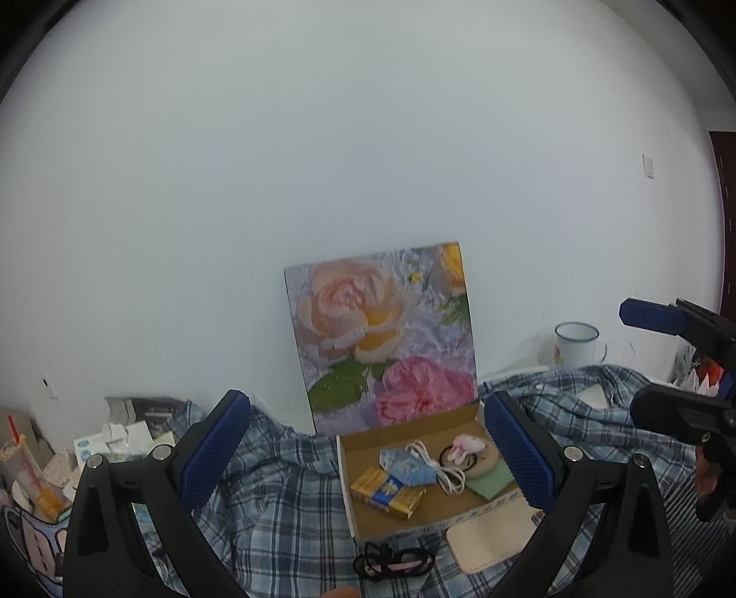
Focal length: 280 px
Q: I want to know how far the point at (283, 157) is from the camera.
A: 403 millimetres.
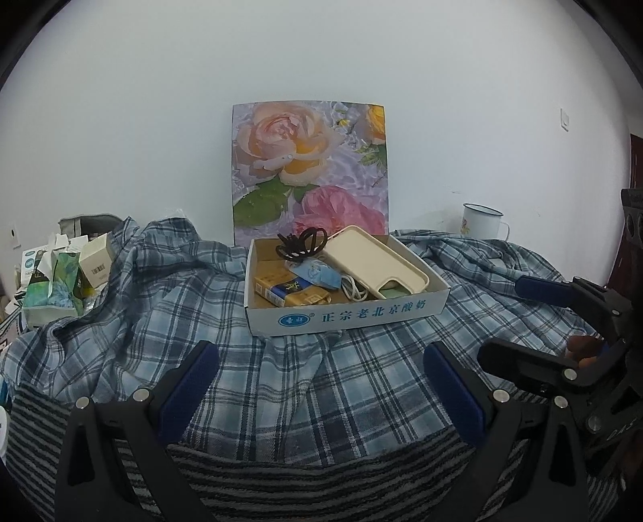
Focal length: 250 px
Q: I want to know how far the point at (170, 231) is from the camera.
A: 371 millimetres.
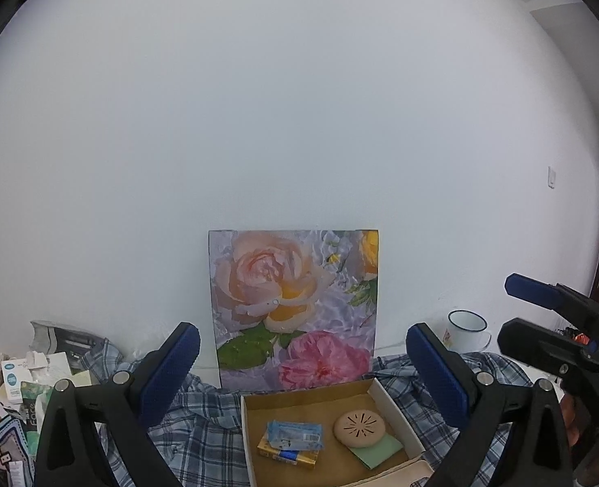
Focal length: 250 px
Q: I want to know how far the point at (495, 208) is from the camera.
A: 533 millimetres.
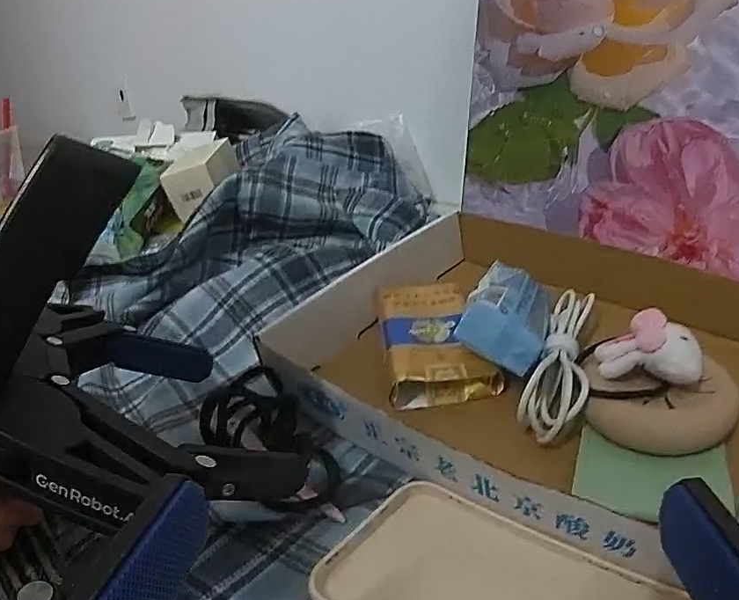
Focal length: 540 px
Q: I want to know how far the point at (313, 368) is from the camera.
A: 302 millimetres.
